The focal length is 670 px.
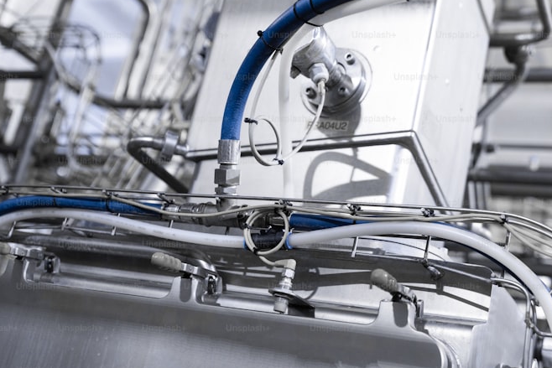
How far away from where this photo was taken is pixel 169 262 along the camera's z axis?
3.60 ft

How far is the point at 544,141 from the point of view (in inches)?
271

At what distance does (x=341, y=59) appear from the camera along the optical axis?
1328mm

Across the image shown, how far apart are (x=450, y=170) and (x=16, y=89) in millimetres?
4688

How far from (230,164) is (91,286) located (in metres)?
0.37

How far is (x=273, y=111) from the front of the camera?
1412 millimetres

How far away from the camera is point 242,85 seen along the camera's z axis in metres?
1.15

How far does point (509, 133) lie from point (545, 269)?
15.3 feet

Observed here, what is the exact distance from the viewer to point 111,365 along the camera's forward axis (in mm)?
1126

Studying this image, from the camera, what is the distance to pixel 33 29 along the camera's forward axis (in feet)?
12.6

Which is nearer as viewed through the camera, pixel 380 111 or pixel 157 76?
pixel 380 111

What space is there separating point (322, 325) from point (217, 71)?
0.75m

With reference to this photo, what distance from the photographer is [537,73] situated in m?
3.02

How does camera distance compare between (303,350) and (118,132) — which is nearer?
(303,350)

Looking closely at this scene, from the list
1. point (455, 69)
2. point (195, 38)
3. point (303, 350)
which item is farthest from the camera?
point (195, 38)

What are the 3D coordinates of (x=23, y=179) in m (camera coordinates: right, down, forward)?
(-1.26, -0.02, 3.51)

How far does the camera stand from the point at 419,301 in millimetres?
1030

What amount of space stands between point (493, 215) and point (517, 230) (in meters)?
0.05

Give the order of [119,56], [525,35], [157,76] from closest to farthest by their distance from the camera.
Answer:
[525,35] < [157,76] < [119,56]

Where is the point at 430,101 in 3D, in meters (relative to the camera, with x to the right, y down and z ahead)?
(0.30, -0.16, 1.32)

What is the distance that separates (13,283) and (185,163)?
127 cm

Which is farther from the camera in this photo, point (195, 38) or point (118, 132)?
point (118, 132)

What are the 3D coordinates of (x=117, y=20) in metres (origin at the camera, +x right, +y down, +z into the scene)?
(-1.66, -1.72, 7.36)
